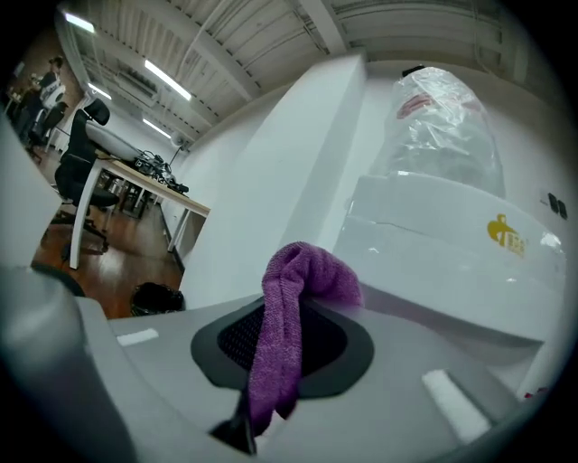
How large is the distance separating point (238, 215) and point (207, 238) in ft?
0.759

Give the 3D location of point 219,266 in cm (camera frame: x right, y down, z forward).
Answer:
(-25.3, 14.7, 47.0)

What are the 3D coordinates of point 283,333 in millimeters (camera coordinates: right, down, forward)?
(-2, 65, 71)

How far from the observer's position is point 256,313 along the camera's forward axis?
0.254 feet

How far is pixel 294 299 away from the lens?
84mm

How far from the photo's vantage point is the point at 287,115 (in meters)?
0.616

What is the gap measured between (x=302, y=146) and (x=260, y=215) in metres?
0.291

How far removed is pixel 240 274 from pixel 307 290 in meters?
0.352

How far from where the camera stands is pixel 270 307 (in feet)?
0.264

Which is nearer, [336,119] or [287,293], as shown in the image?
[287,293]

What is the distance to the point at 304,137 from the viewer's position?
467 mm

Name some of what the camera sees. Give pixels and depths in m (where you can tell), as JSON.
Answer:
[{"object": "white box-shaped plastic water dispenser", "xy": [452, 245]}, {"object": "purple terry cloth", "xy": [302, 272], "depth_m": 0.094}]

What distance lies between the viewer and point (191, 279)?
560 millimetres

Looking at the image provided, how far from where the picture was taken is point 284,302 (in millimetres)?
81

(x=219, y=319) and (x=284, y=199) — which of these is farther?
(x=284, y=199)

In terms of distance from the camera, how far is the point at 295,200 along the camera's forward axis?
0.381 m

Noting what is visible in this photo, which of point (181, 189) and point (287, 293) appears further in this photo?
point (181, 189)

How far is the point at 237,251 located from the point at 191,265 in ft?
1.220
